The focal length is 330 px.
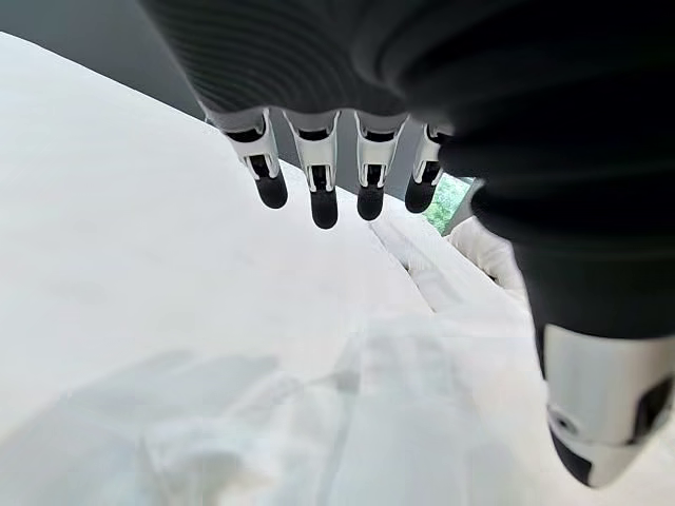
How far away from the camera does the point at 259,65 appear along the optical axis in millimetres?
71

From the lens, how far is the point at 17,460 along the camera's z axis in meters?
0.067

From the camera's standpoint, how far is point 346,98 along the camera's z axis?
0.082 meters

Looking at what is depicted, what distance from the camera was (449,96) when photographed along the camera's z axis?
0.056m

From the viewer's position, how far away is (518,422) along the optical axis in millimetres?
160

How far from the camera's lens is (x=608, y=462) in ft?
0.256

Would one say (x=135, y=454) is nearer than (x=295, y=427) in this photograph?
Yes

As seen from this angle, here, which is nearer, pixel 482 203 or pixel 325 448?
pixel 482 203

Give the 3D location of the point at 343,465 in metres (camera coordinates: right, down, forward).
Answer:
(-0.001, 0.059, 0.101)

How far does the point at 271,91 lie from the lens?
0.079 metres

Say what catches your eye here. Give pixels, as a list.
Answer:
- cloth (159,317)

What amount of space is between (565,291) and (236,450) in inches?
3.52

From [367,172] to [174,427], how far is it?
12.8 centimetres

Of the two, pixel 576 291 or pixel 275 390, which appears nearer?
pixel 576 291

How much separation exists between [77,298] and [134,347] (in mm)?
29

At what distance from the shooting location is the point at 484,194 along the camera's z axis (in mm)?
68

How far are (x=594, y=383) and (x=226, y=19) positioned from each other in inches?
4.03

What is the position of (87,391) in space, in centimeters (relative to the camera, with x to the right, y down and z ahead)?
(-6.7, 3.1, 8.5)
